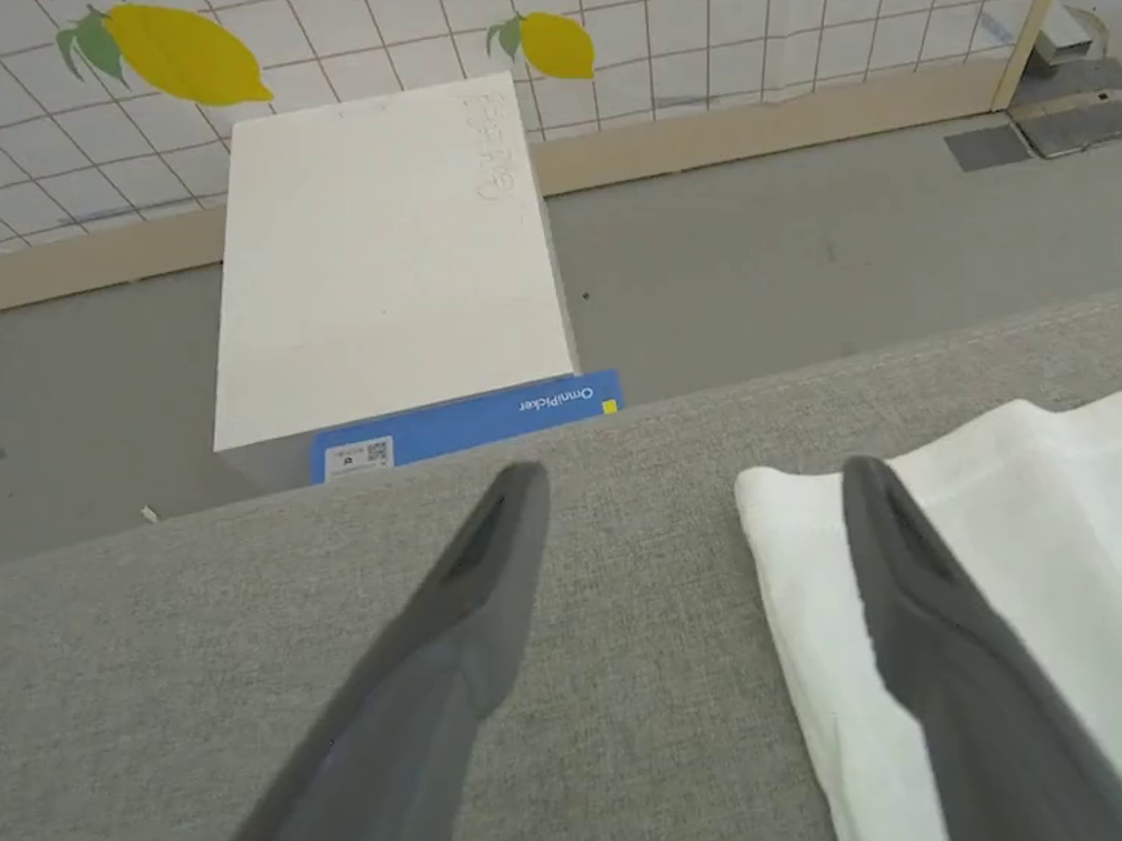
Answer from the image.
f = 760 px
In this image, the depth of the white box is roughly 0.504 m.
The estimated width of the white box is 0.227 m.
